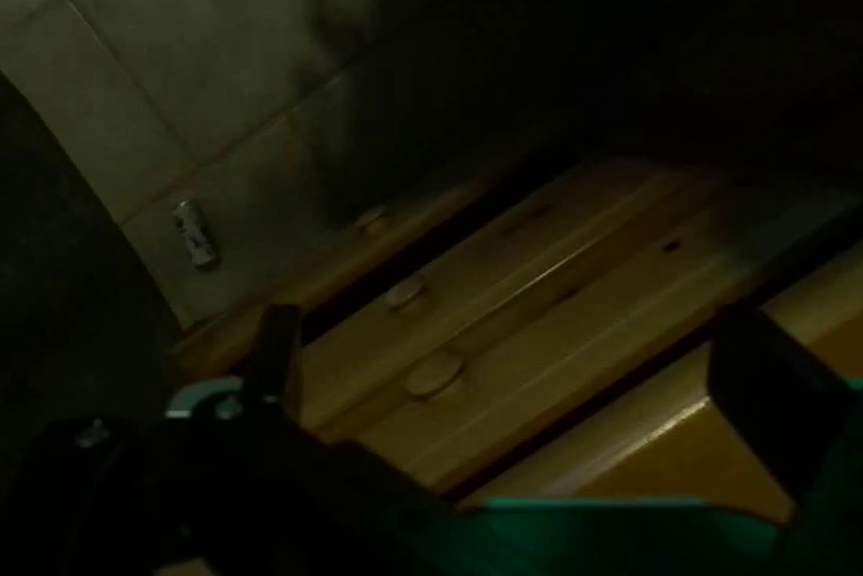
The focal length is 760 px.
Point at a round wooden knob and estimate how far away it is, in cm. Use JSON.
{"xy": [432, 376], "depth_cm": 53.1}
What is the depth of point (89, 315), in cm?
115.4
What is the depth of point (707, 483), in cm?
33.3
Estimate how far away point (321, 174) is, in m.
1.148
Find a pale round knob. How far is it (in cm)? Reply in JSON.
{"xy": [404, 292], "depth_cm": 72.4}
